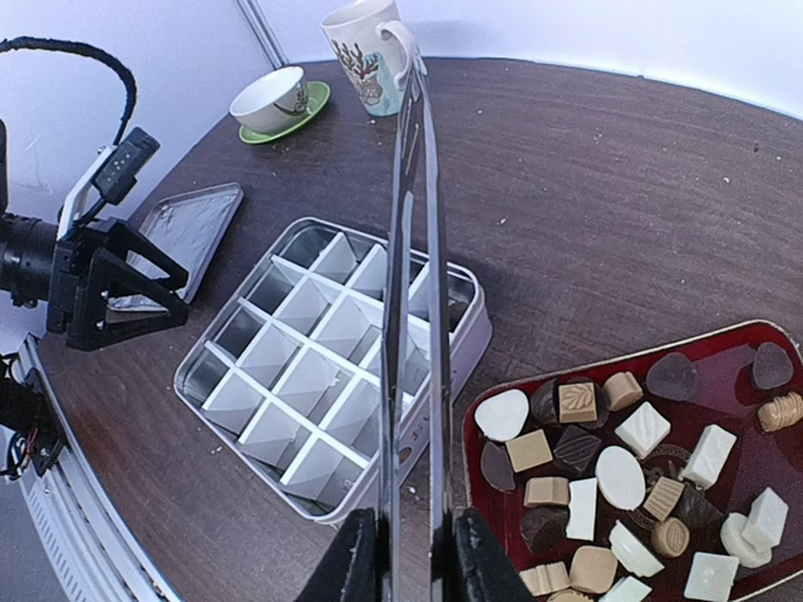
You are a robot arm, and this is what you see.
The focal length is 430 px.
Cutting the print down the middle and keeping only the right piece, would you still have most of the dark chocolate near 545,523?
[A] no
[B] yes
[B]
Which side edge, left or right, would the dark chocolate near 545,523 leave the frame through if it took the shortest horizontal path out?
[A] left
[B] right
[B]
